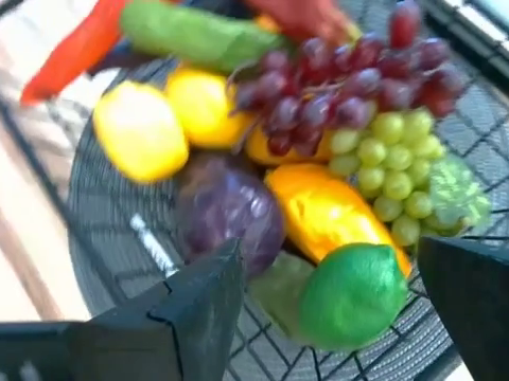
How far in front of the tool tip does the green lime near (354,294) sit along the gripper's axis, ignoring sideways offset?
Estimated 4.5 centimeters.
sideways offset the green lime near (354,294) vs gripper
It's 1.6 centimeters right.
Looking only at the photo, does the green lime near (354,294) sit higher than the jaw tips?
No.
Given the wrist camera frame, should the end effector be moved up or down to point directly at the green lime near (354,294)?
Down from the camera's view.
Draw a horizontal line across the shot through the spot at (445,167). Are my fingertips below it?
Yes.
